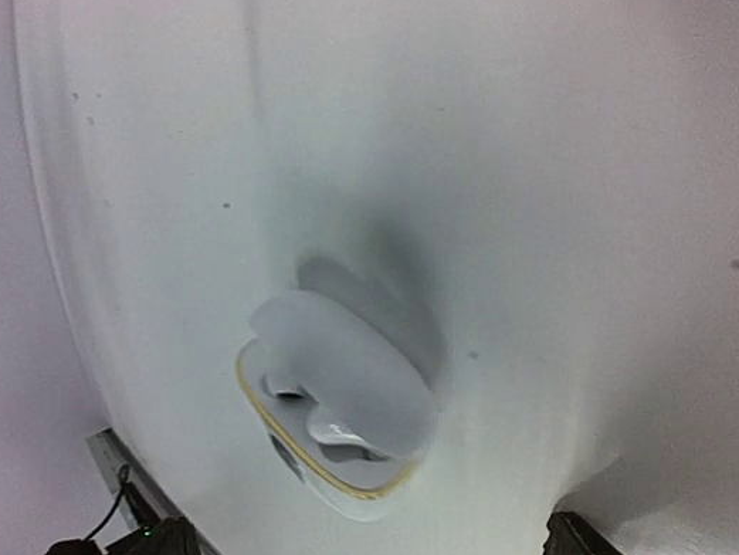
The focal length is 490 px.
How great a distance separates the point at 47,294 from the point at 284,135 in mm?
519

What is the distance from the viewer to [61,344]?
20.08 inches

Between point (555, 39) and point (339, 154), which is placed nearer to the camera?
point (555, 39)

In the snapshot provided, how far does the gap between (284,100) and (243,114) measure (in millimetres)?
20

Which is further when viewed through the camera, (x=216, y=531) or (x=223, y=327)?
(x=216, y=531)

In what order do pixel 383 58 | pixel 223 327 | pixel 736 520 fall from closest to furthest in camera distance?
pixel 736 520, pixel 383 58, pixel 223 327

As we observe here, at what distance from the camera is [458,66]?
7.9cm

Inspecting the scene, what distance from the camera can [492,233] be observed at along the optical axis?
86 mm

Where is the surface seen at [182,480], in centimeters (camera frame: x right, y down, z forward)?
(-14.7, 15.7, 34.0)

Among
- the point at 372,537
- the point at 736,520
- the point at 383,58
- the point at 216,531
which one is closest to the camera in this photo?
the point at 736,520

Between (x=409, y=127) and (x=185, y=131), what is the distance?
0.329 ft

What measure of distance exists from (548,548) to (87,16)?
0.995 ft

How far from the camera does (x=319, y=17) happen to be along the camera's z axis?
3.87 inches

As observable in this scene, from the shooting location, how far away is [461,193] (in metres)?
0.09

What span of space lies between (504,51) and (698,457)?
0.08 meters

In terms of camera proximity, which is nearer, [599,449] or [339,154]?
[599,449]

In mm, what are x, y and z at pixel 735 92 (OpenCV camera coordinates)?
(49, -25, 50)

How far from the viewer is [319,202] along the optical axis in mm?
117

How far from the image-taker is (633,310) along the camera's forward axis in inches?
2.76

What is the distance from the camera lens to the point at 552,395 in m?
0.09

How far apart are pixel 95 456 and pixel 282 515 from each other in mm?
494

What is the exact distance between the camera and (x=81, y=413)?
0.54 meters

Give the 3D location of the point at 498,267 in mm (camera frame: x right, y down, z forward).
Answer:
(23, -2, 87)
